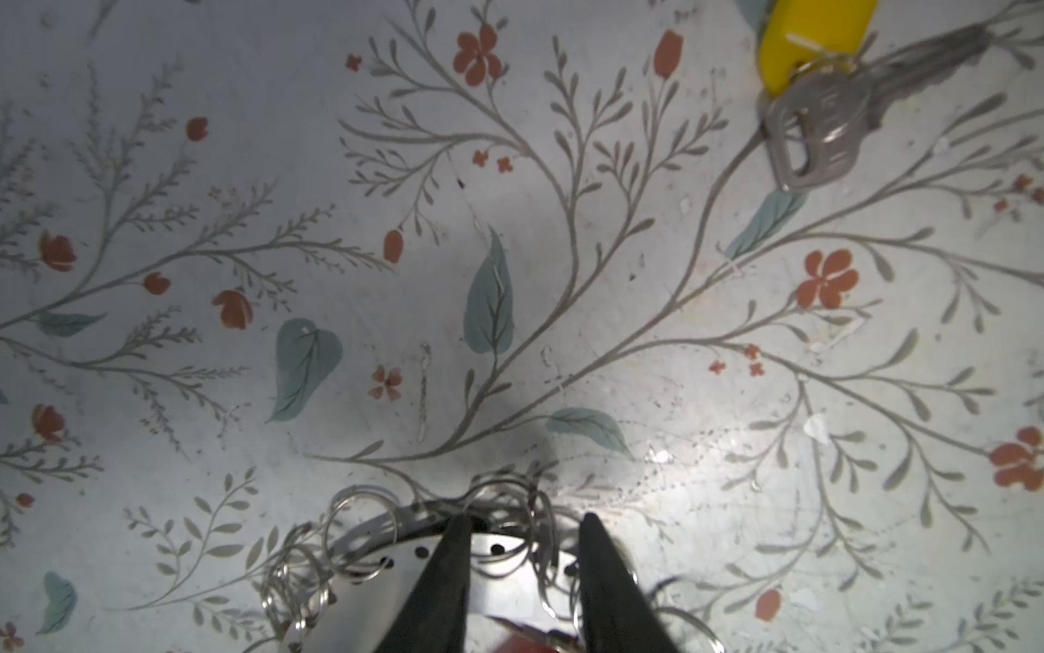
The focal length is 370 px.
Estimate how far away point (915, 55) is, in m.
0.088
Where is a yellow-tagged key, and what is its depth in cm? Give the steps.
Location: (828, 25)
Edge pixels: (760, 48), (858, 48)
Apparent span = 858 - 760 = 98 px
Real span ≈ 2.2 cm
Depth = focal length · real span / apparent span = 370 · 2.2 / 98 = 8.3 cm
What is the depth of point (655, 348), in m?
0.103
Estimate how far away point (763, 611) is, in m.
0.115
